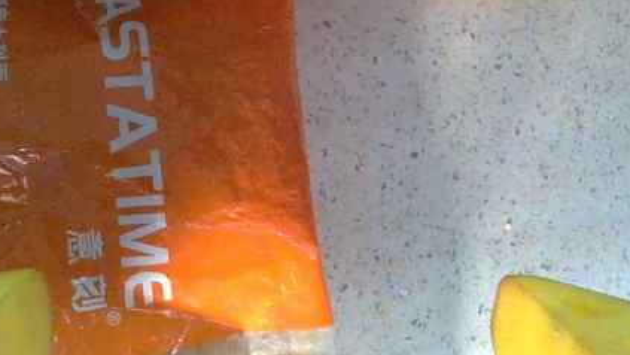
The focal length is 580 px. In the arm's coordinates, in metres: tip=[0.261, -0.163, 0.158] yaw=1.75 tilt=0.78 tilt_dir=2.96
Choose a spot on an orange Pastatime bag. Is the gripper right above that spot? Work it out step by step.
Orange Pastatime bag: pixel (81, 118)
Where the gripper would land: (164, 269)
Gap right in the picture: about -0.030 m
Gap up in the picture: about 0.046 m
Picture right, in the arm's axes = (cos(yaw), sin(yaw)) = (cos(1.75), sin(1.75)) = (-0.178, 0.984)
Picture up, in the arm's axes = (-sin(yaw), cos(yaw)) = (-0.984, -0.178)
Move = gap right * picture right + gap up * picture up = -0.030 * (-0.178, 0.984) + 0.046 * (-0.984, -0.178) = (-0.040, -0.038) m
Target = tip + move = (0.261, -0.163) + (-0.040, -0.038) = (0.221, -0.201) m
Length of the move = sqrt((-0.040)^2 + (-0.038)^2) = 0.055 m
Lined up (within 0.02 m)? 0.055 >= 0.02, so no
